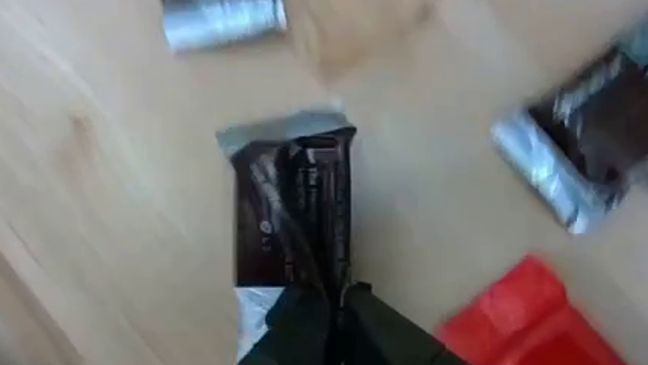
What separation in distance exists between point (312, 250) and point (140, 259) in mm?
44

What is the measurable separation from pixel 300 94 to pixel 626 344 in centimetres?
9.6

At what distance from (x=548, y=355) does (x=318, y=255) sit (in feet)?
0.184

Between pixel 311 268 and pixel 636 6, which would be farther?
pixel 636 6

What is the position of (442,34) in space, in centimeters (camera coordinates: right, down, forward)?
(2.8, -3.6, 12.4)

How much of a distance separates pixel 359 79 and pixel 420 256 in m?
0.045

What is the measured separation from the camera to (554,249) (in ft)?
0.385

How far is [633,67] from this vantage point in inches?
4.61

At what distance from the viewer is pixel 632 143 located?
0.379 ft

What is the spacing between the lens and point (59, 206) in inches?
4.58

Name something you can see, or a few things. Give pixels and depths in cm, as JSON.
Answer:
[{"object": "red bar", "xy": [542, 352], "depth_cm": 11.0}]

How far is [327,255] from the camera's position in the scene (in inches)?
4.11

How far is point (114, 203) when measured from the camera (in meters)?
0.117

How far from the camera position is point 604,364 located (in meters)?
0.109

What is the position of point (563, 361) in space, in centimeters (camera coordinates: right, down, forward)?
(5.3, 4.0, 10.9)

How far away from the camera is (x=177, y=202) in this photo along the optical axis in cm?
11.7
